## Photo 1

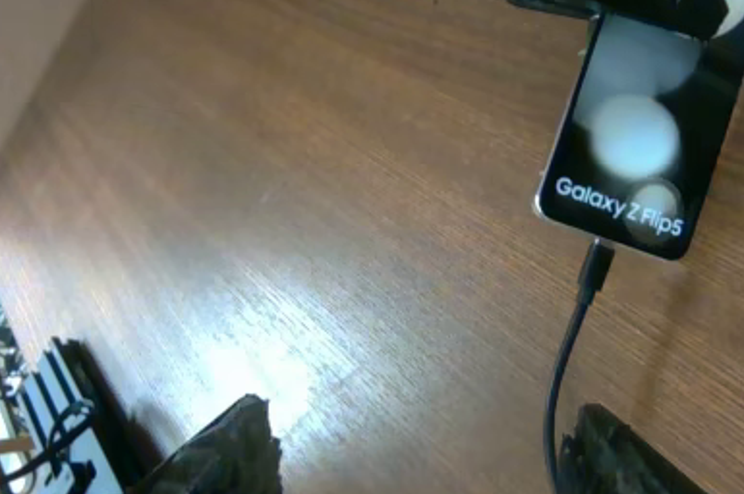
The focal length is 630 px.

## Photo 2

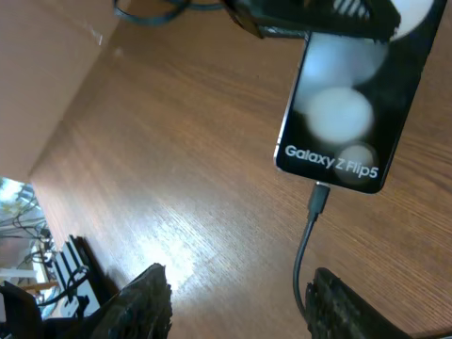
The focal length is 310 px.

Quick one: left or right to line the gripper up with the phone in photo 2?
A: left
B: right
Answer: B
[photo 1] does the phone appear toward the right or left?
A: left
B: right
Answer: B
